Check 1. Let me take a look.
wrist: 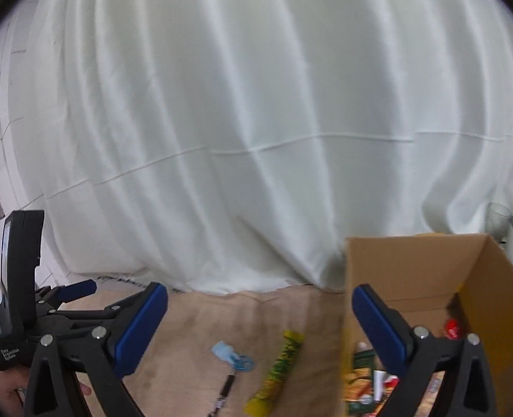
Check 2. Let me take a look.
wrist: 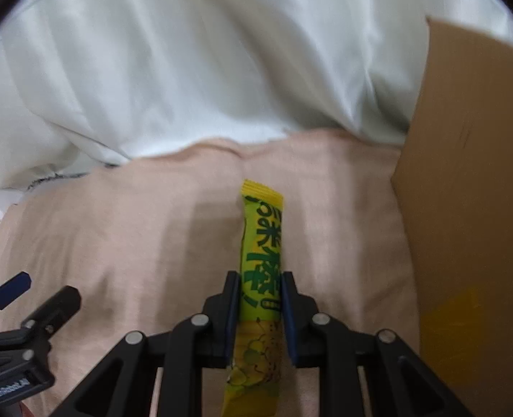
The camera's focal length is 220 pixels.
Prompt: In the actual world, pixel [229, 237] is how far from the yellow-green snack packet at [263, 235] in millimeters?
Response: 57

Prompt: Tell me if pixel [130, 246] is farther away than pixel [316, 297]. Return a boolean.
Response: True

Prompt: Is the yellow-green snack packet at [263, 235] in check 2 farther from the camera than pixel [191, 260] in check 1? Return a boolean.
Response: False

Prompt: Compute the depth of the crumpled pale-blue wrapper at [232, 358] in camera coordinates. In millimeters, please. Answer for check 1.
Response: 283

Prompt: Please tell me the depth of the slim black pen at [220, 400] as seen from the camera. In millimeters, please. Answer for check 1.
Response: 221

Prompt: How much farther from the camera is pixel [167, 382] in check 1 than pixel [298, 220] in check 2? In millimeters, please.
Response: 83

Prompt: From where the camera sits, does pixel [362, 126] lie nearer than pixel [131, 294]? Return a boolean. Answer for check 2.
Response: False

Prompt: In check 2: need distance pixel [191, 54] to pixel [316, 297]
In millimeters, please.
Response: 271

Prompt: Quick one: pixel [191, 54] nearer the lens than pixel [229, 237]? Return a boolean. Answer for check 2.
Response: False

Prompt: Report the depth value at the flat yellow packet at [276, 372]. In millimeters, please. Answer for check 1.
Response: 241

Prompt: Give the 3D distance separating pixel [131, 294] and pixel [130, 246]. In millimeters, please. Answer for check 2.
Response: 47

